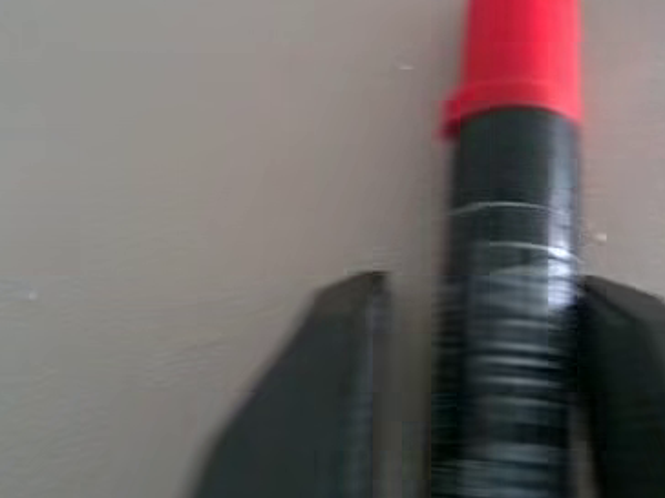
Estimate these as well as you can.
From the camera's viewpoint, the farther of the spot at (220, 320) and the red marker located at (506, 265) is the spot at (220, 320).
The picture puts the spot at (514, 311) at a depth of 3.2 inches.
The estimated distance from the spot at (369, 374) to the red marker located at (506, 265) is 0.8 inches.
